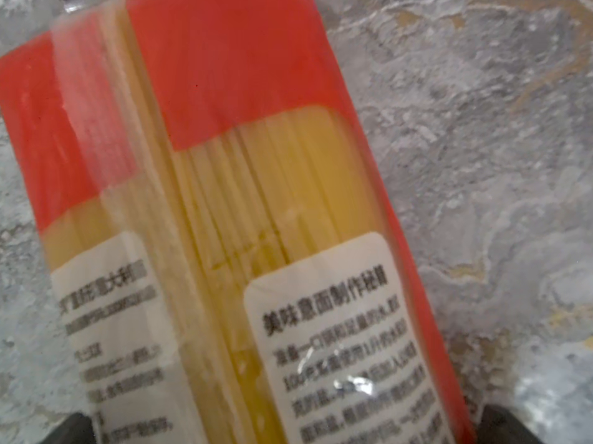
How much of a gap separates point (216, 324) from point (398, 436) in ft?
0.132

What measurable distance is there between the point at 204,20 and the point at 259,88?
20mm

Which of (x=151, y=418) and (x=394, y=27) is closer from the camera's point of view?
(x=151, y=418)

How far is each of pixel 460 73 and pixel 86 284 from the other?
0.103m

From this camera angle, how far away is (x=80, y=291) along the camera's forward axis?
0.095m

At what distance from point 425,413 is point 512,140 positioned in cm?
6.4

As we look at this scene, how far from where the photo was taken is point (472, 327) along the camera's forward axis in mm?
105

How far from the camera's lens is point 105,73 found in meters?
0.091

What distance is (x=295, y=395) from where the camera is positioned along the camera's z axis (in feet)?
0.269

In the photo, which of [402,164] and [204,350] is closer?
[204,350]

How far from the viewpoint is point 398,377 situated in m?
0.083

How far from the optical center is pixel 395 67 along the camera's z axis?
0.359 ft

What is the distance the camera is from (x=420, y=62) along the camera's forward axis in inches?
4.27

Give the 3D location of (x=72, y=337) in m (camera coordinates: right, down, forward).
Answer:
(-0.053, 0.025, 0.098)

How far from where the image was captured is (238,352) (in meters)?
0.084

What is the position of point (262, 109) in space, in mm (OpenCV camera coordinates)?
(-8, -23, 88)

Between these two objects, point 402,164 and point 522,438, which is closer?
point 522,438

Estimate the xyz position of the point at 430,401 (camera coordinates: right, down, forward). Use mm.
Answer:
(26, 33, 86)

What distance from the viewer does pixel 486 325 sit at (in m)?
0.105

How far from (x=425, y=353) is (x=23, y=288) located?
115 millimetres

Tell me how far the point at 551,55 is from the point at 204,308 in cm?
10.1
